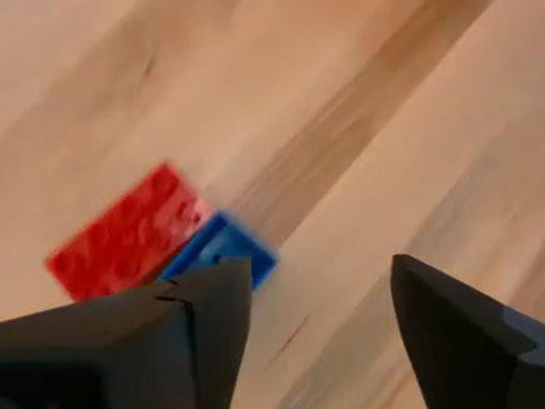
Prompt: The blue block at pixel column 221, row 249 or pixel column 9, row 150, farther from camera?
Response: pixel column 9, row 150

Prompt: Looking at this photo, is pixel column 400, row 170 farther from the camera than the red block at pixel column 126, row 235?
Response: yes

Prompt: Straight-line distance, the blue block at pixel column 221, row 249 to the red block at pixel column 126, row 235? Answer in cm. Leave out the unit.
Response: 3.6

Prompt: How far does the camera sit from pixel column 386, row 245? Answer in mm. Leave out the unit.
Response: 180

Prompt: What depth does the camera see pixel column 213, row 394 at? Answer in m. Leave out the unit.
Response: 0.070

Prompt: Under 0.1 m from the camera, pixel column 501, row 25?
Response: no

